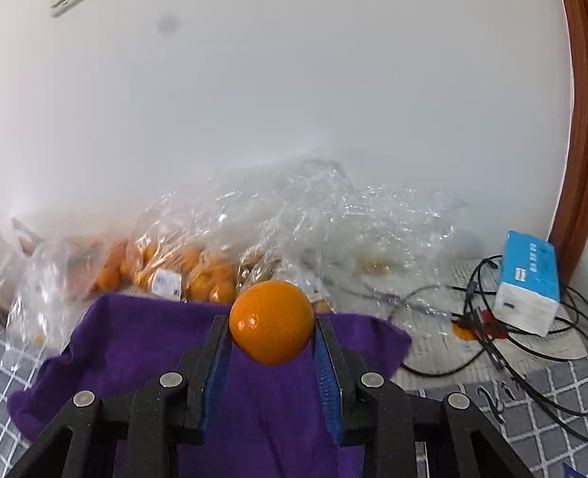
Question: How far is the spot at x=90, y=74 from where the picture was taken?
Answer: ~32.1 cm

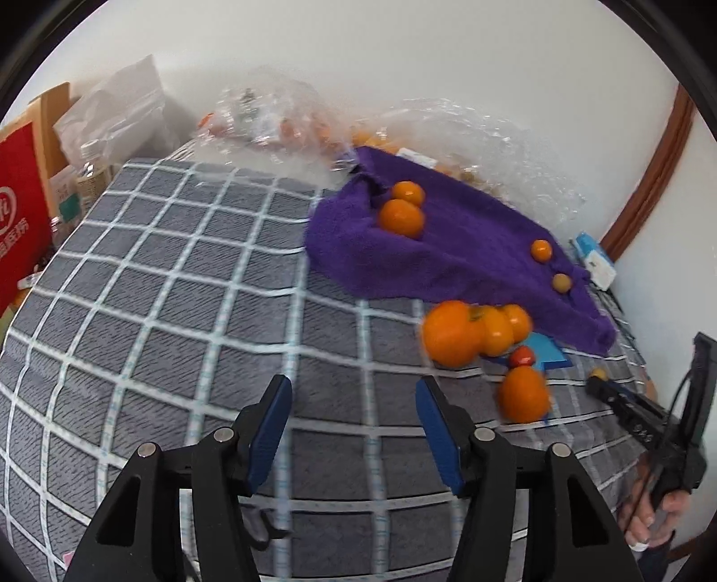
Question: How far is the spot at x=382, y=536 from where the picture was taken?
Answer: ~9.0 cm

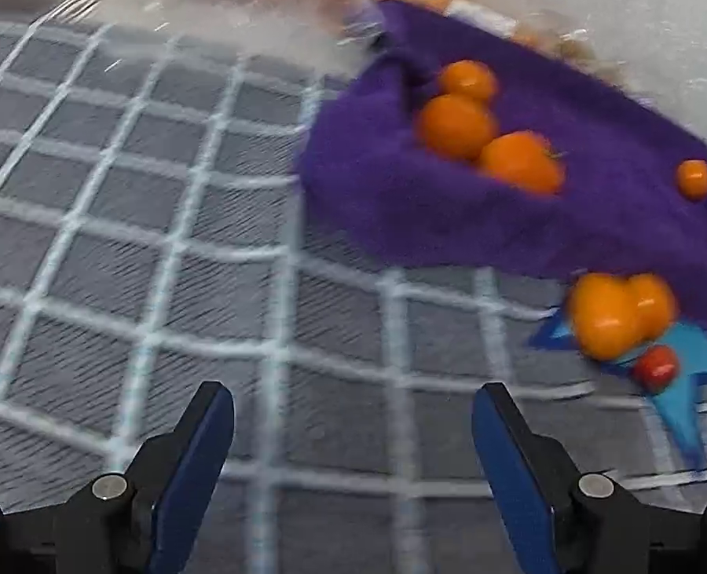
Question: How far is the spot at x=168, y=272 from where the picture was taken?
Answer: ~15.7 cm

